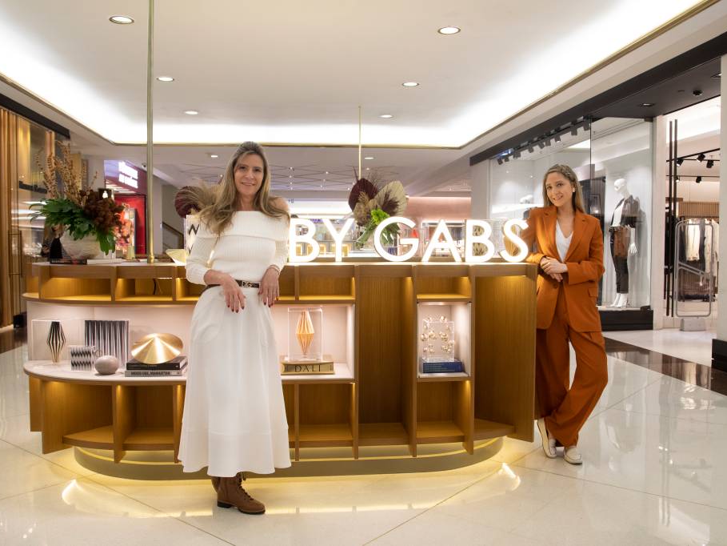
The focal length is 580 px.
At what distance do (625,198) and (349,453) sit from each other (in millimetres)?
7852

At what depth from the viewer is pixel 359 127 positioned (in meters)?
10.2

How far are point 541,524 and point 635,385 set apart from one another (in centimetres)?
311

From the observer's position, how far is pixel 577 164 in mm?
9387

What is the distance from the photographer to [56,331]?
334 centimetres

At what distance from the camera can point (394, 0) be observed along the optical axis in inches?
205

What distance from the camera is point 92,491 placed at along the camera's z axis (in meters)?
3.01

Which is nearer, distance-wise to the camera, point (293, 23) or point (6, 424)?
point (6, 424)

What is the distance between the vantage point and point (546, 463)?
3348 millimetres

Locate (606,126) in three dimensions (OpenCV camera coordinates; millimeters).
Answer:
(3823, -2307, 9058)

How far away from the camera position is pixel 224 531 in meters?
2.56

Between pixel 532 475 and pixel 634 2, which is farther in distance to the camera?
pixel 634 2

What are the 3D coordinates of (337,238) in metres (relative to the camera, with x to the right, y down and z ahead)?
(-0.14, -0.19, 3.28)

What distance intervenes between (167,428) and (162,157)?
10393 millimetres

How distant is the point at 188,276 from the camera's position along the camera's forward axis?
272cm

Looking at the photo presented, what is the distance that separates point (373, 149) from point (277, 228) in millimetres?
9239

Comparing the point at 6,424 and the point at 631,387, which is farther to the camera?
the point at 631,387

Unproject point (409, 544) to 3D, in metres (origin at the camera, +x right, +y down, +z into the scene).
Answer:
(0.19, 1.13, 2.42)

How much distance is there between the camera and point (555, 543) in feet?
7.93

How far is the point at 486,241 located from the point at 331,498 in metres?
1.62

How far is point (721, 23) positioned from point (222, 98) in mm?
6378

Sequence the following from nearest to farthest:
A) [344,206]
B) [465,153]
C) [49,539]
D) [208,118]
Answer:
[49,539]
[208,118]
[465,153]
[344,206]

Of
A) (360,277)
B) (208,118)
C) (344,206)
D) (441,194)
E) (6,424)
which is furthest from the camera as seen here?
(344,206)
